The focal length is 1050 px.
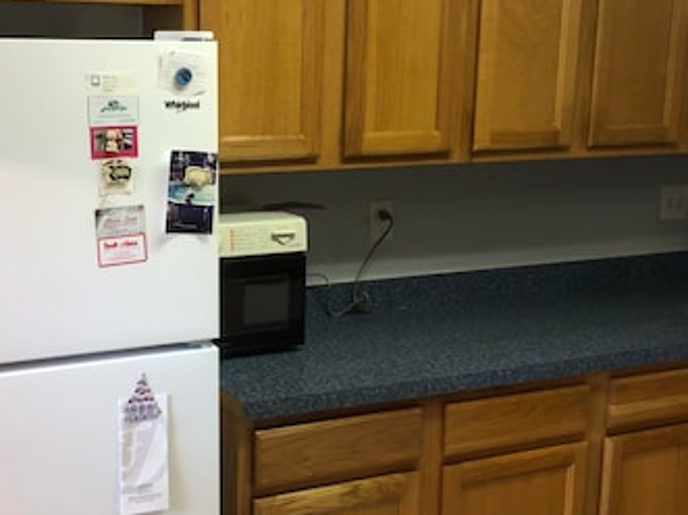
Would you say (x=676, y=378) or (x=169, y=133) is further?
(x=676, y=378)

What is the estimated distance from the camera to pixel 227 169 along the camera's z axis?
2.35 m

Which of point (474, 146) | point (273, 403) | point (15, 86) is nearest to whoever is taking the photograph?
point (15, 86)

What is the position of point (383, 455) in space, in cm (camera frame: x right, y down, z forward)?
(9, 44, 233)

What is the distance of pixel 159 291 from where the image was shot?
1.92 metres

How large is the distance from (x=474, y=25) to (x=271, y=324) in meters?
0.89

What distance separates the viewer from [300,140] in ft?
7.99

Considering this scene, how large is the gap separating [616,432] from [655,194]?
101 cm

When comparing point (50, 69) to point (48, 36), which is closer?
point (50, 69)

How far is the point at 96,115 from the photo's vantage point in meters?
1.80

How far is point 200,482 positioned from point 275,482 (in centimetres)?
23

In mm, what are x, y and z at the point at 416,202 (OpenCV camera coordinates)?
(200, -153, 2977)

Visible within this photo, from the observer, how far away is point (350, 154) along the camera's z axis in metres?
2.52

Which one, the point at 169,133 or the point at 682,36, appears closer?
the point at 169,133

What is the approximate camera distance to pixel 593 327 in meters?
2.82

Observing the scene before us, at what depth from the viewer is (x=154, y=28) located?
2.42 meters

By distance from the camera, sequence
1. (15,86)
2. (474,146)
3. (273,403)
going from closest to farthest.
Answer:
(15,86) < (273,403) < (474,146)

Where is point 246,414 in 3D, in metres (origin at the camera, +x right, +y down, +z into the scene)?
(-0.20, 0.32, 2.13)

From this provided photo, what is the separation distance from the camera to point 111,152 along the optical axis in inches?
71.8

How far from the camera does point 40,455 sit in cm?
185

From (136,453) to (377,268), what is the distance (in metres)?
1.17

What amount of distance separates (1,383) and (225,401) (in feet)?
1.79

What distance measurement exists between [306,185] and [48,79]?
1121 mm
